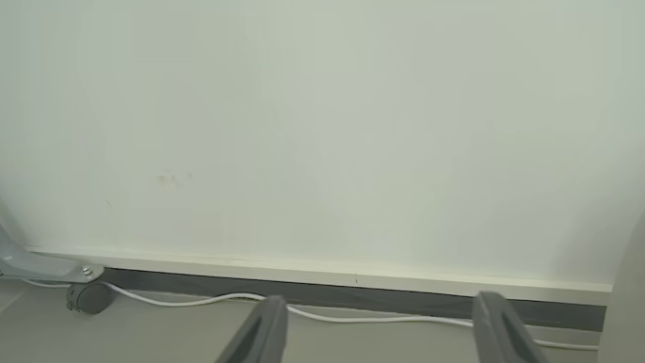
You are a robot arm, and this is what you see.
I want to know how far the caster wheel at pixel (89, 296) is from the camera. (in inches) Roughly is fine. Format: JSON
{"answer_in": 32}
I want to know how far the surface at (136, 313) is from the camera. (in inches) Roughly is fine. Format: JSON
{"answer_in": 31}
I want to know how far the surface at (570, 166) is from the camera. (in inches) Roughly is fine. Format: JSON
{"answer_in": 20}
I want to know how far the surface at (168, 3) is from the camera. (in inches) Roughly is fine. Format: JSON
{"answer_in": 23}
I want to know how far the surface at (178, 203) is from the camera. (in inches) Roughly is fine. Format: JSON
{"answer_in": 29}
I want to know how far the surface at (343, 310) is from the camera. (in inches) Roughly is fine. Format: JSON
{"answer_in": 28}
